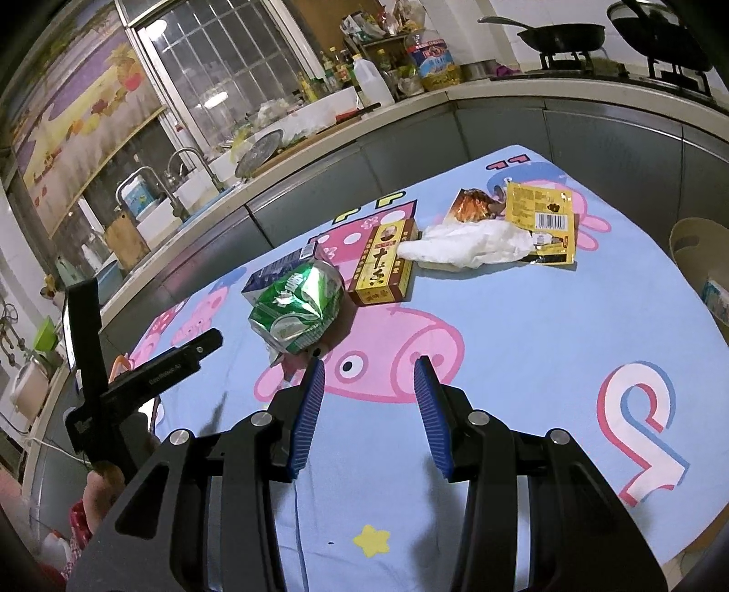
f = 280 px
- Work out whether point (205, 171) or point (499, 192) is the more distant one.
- Ranking point (205, 171) and point (499, 192) by depth, the farther comes out as point (205, 171).
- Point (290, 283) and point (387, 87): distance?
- A straight line from point (290, 283) to point (387, 87) would be 0.984 m long.
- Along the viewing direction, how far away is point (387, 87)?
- From where the picture was taken, point (387, 87) is about 0.859 m away.
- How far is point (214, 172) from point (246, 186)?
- A string stretched from point (214, 172) to point (246, 186) would measure 0.552 m.
